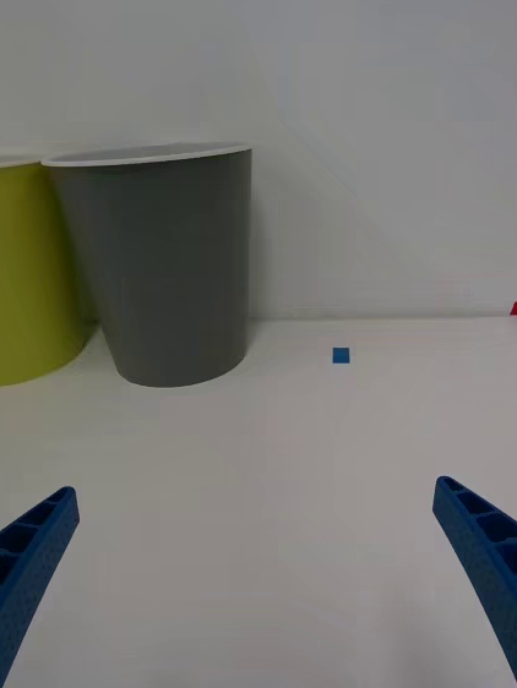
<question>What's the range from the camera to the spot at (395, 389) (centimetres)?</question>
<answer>Approximately 48.7cm</answer>
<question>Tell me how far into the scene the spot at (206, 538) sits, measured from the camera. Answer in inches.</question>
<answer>Approximately 12.8in</answer>
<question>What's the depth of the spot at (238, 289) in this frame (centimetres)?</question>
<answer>Approximately 50.9cm</answer>
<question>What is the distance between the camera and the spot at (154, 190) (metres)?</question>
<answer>Approximately 0.405m</answer>
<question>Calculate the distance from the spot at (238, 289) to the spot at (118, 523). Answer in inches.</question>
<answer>Approximately 10.3in</answer>
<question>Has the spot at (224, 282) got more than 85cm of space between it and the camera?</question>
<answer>No</answer>
